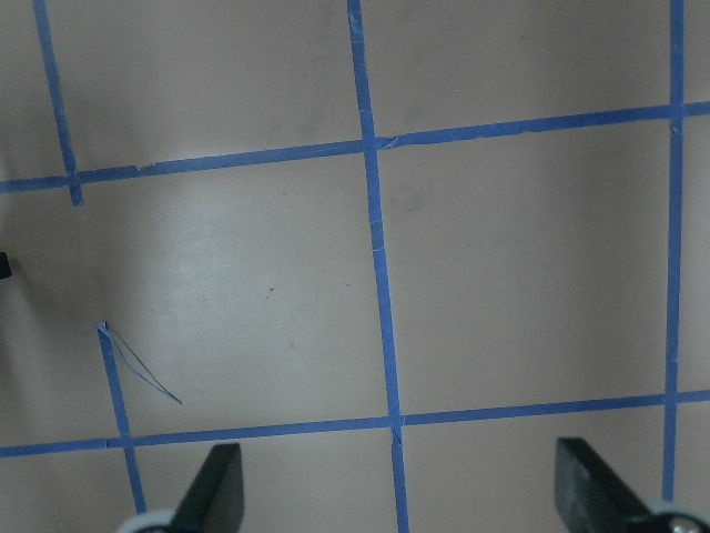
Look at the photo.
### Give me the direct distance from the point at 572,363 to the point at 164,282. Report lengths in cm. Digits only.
35.5

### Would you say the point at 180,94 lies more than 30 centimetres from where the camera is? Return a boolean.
True

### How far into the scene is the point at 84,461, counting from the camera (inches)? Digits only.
18.8

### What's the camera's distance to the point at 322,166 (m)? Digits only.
0.414

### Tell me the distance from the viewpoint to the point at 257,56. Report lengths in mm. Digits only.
399

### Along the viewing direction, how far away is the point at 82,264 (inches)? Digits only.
17.3

